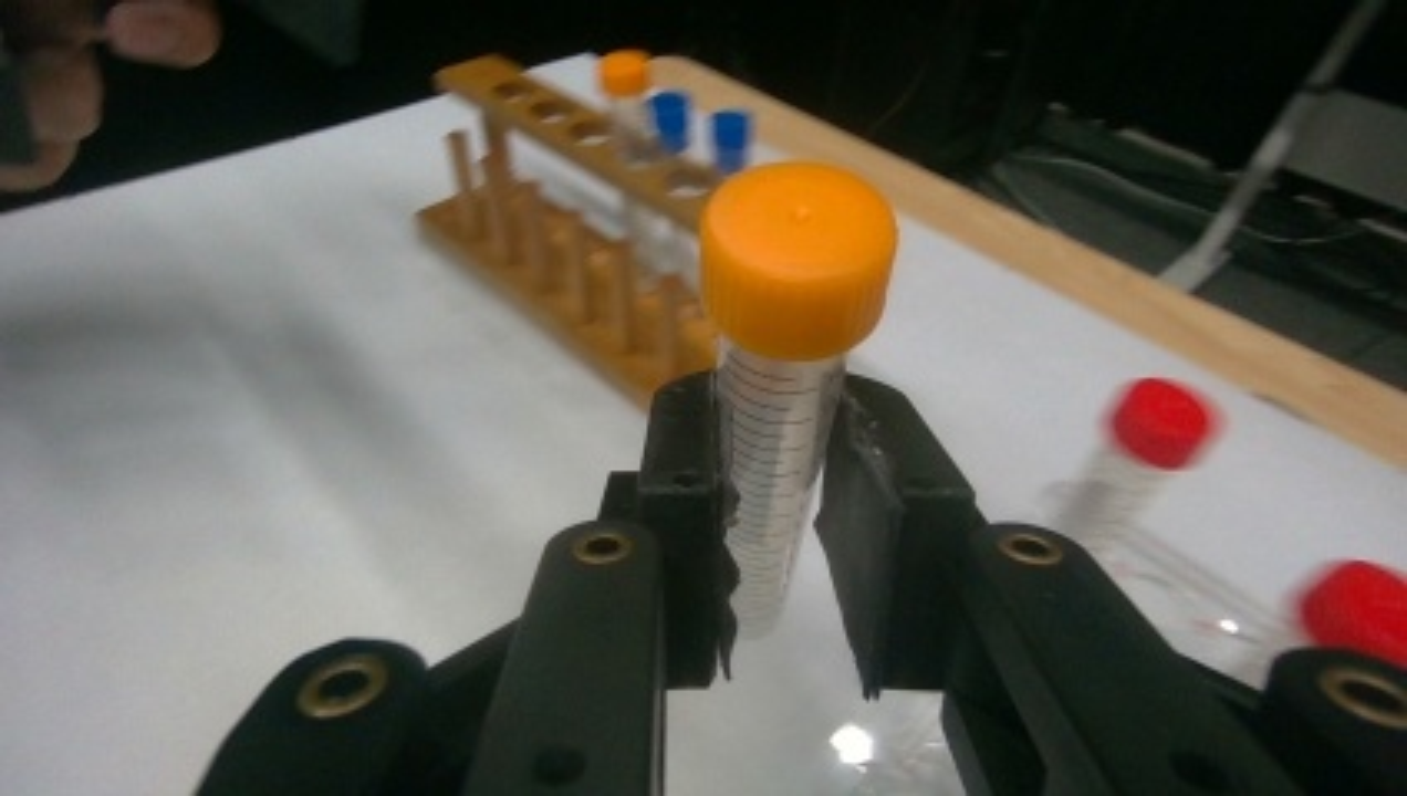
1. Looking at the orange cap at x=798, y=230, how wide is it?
about 1.7 cm
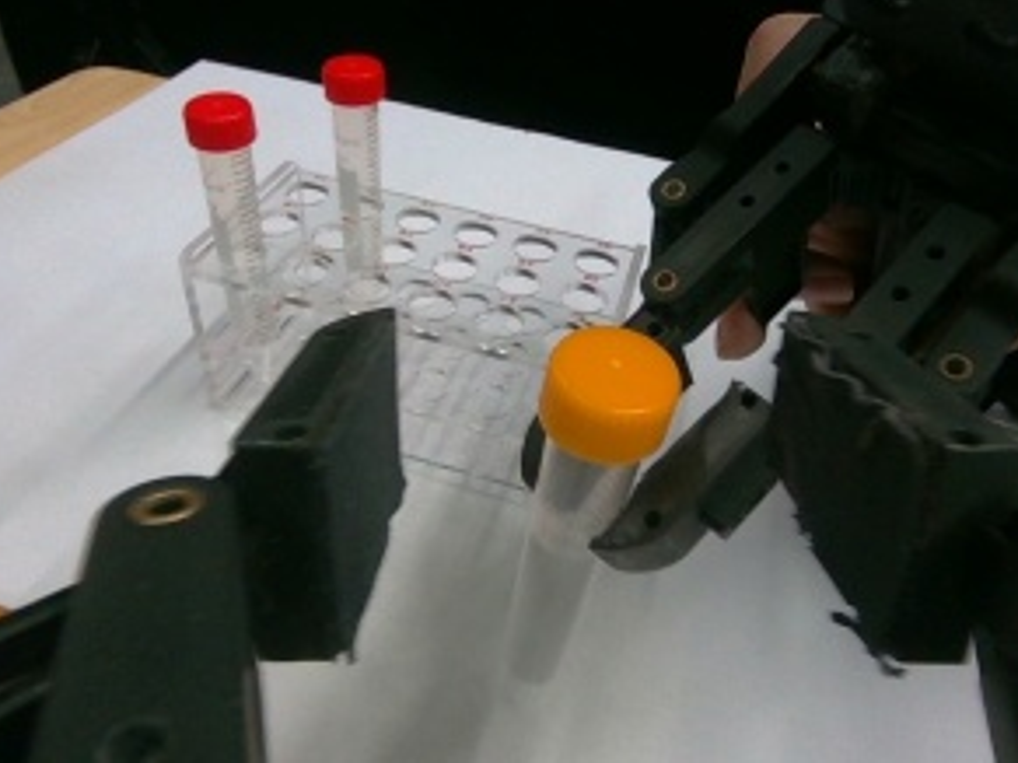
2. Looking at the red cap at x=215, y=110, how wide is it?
about 1.9 cm
